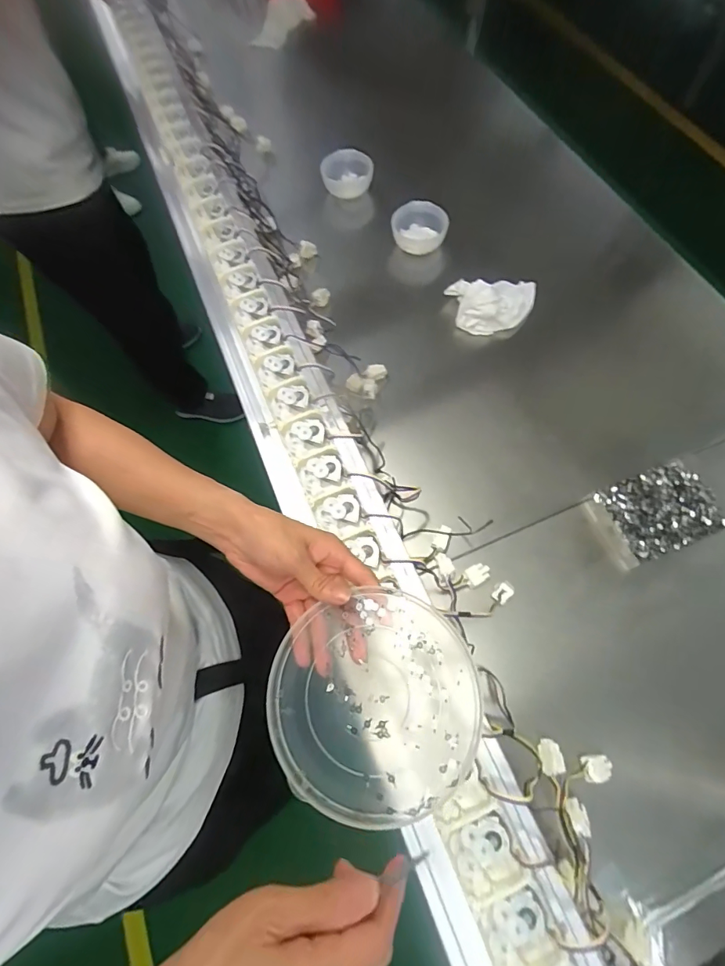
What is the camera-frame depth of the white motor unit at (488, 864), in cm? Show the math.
Edge pixels: (466, 824), (504, 896)
Real size across the view ≈ 6.5 cm
Size in the image = √((504 − 466)² + (896 − 824)²) = 81 px
Focal length ≈ 440 px
Distance from the camera = focal length × real size / size in the image = 440 × 6.5 / 81 = 35.3 cm
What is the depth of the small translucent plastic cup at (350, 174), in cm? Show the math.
Edge pixels: (319, 171), (373, 171)
Real size across the view ≈ 10.2 cm
Size in the image = 373 − 319 = 54 px
Distance from the camera = focal length × real size / size in the image = 440 × 10.2 / 54 = 83.1 cm
